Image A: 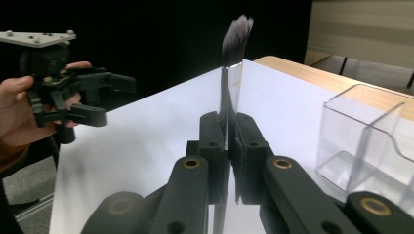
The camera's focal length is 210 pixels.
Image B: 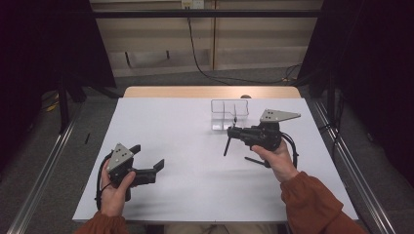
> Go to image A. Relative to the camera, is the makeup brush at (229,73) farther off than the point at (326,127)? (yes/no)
No.
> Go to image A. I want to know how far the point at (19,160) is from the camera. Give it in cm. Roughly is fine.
The point at (19,160) has a depth from the camera of 32 cm.
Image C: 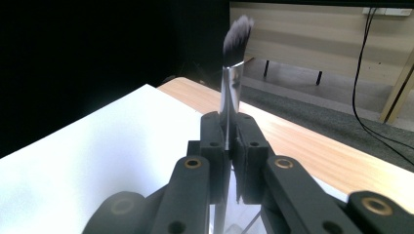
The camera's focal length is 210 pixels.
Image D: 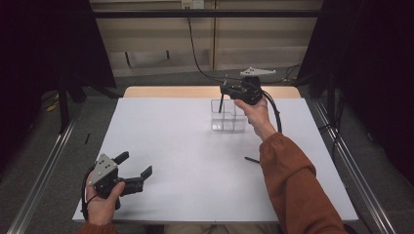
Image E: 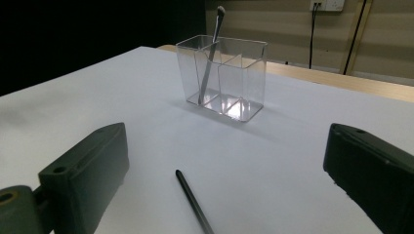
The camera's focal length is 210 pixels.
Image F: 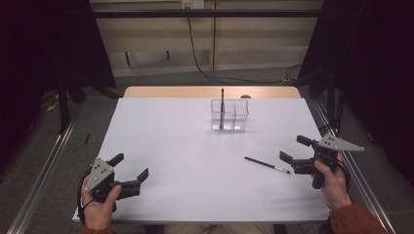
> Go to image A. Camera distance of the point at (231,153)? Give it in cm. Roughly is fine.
Relative to the camera, the point at (231,153) sits at a depth of 9 cm.
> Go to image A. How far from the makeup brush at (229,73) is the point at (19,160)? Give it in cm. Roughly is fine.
A straight line from the point at (19,160) to the makeup brush at (229,73) would be 38 cm long.
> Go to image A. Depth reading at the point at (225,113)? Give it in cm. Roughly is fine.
The picture puts the point at (225,113) at a depth of 9 cm.
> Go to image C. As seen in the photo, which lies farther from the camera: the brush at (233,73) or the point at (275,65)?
Of the brush at (233,73) and the point at (275,65), the more distant from the viewpoint is the point at (275,65).
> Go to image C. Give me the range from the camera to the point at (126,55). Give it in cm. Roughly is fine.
In camera coordinates, the point at (126,55) has a depth of 81 cm.
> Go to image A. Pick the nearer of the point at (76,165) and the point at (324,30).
Out of the point at (76,165) and the point at (324,30), closest to the camera is the point at (76,165).
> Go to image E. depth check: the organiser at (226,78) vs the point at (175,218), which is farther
Between the organiser at (226,78) and the point at (175,218), the one lying at greater depth is the organiser at (226,78).
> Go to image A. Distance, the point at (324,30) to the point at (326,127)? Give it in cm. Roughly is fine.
Measured in 3D, the distance from the point at (324,30) to the point at (326,127) is 153 cm.
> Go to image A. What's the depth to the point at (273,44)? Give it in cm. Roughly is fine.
The point at (273,44) is at a depth of 111 cm.
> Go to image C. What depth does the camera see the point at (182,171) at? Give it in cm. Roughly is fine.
The camera sees the point at (182,171) at a depth of 6 cm.
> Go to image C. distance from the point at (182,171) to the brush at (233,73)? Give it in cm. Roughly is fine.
The point at (182,171) and the brush at (233,73) are 4 cm apart.
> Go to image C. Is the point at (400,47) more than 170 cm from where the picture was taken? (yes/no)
No.
